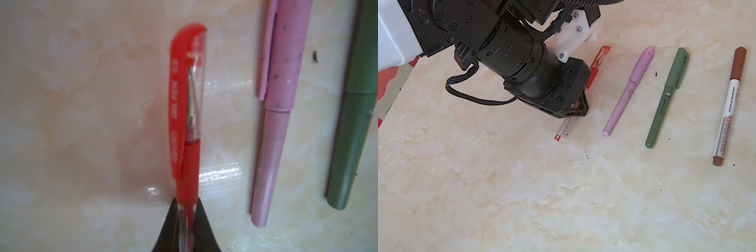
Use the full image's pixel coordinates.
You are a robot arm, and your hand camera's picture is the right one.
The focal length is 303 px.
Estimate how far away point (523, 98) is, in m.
0.37
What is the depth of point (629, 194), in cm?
37.1
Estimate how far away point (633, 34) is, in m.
0.47
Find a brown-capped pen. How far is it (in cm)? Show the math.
Pixel: (728, 106)
Edge pixels: (716, 166), (742, 46)
Apparent size = sqrt((742 - 716)**2 + (166 - 46)**2) = 123 px
Actual size ~ 14.3 cm
Distance from the camera = focal length * actual size / apparent size = 303 * 14.3 / 123 = 35.2 cm
